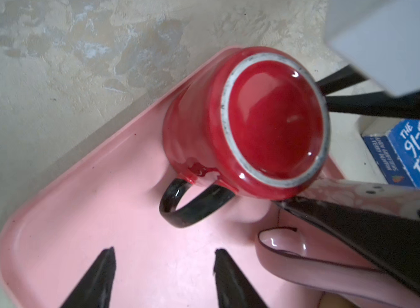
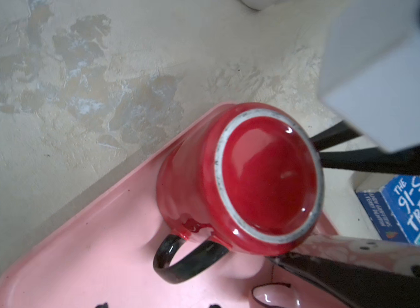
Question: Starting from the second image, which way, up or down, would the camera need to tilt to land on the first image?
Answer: down

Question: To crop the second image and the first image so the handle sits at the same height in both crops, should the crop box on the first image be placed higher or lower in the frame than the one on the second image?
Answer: higher

